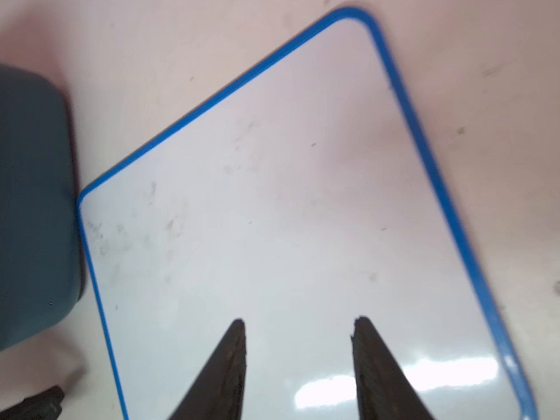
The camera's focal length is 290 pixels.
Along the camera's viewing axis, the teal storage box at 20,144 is 242mm out.
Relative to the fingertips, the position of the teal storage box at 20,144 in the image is higher.
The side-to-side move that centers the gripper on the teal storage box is 237mm to the left.
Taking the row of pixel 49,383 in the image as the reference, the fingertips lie above it.
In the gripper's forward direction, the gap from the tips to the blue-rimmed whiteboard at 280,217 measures 90mm.
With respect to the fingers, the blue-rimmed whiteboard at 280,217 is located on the left.
